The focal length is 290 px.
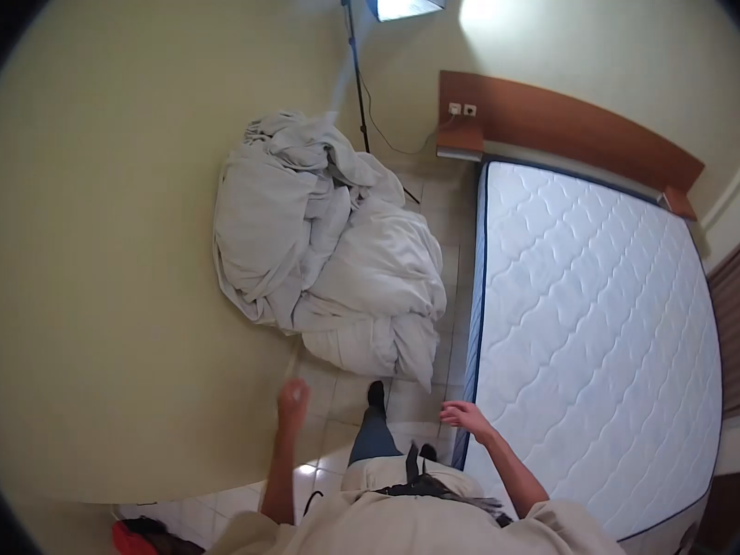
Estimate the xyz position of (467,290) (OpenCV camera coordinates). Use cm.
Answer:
(62.5, 8.6, 176.0)

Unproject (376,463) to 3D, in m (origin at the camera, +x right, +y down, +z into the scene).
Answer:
(0.009, 0.424, 0.548)

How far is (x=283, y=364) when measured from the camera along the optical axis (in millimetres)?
1492

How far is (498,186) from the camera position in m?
1.384

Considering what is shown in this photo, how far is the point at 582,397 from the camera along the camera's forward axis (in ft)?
2.786

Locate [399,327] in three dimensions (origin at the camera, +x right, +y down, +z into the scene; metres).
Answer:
(0.103, 0.179, 0.999)

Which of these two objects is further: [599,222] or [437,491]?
[599,222]

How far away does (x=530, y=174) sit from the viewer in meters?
1.456

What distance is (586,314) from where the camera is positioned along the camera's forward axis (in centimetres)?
102.3

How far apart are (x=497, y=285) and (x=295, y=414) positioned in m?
0.971

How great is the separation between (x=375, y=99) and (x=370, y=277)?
125.1 cm

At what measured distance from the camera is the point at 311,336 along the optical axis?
3.385 ft

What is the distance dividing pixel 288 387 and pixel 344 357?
0.403 metres

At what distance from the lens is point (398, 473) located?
48.0 centimetres

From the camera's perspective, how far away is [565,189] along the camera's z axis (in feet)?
4.642

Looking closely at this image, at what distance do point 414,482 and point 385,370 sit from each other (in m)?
0.601

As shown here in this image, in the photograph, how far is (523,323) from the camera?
3.417 feet

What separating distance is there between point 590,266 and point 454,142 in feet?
3.927

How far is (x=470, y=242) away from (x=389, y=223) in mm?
1272
